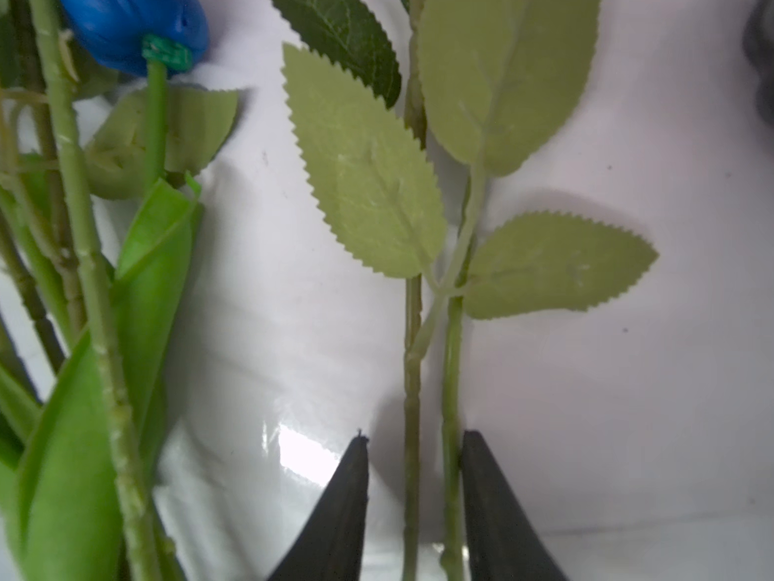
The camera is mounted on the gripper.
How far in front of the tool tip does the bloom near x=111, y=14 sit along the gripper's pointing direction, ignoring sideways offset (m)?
Approx. 0.041 m.
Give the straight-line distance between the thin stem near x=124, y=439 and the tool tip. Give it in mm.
My estimate: 72 mm.
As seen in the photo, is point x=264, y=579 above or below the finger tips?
In the photo, point x=264, y=579 is below the finger tips.
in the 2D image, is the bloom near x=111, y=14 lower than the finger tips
No.
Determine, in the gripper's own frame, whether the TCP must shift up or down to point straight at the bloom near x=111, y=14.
Move up.
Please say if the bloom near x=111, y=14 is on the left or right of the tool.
Left.
